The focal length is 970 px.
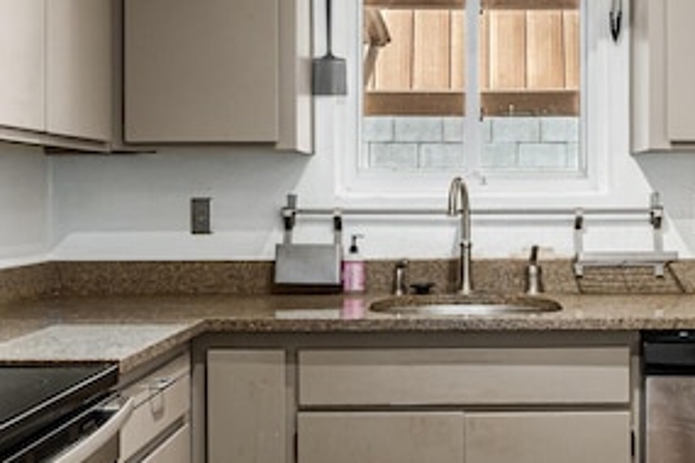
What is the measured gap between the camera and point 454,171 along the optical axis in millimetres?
3077

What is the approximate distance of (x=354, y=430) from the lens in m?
2.40

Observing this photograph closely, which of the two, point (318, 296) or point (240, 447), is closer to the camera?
point (240, 447)

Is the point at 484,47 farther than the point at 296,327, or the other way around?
the point at 484,47

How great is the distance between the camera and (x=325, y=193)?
3.04m

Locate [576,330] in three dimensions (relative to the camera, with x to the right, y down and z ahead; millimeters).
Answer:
(561, 242, 2324)

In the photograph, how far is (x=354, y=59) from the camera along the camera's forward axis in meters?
3.07

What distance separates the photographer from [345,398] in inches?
94.8

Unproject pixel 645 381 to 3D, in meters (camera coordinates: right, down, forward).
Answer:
(0.73, 0.37, 2.33)

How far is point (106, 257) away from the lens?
308cm

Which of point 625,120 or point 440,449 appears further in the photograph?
point 625,120

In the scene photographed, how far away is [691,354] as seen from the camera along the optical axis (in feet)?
7.51

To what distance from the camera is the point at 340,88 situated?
117 inches

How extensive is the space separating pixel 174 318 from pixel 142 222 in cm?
68

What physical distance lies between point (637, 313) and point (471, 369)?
441mm

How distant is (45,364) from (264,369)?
68 cm

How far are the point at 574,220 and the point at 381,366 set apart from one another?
2.94 feet

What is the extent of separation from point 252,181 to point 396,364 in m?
0.91

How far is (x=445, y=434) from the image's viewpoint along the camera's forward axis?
93.8 inches

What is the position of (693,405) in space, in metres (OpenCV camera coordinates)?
(0.85, 0.43, 2.30)

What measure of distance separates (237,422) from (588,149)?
4.54 feet
